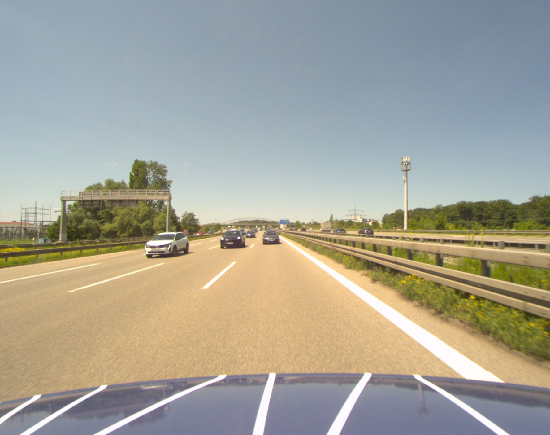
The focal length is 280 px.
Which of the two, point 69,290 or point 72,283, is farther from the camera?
point 72,283

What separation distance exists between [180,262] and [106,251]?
12.9 m

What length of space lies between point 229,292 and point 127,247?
949 inches

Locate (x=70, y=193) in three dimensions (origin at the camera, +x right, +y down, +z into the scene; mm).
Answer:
(-32601, -3709, 44872)

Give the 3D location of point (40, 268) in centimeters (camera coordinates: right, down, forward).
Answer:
(-1252, 273, 1478)

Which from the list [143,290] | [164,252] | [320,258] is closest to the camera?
[143,290]

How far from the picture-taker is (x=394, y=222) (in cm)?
7298

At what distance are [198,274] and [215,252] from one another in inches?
444

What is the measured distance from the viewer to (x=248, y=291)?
7612mm

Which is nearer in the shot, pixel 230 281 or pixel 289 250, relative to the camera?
pixel 230 281

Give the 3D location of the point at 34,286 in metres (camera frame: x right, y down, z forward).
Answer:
(-8.32, 2.38, 9.56)

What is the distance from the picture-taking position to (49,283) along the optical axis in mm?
10002

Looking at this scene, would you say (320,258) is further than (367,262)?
Yes

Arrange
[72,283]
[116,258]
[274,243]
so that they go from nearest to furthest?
[72,283]
[116,258]
[274,243]

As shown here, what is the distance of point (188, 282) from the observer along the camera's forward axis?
9334 millimetres

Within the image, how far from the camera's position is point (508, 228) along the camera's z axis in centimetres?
3764

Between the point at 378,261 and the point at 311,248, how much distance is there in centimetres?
1200

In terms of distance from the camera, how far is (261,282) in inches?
352

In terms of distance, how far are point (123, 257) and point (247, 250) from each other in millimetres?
9169

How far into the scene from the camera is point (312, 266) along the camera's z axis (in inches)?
472

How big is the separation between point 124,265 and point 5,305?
8128 mm

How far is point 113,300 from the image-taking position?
6993mm

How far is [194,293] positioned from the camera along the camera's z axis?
24.9 ft
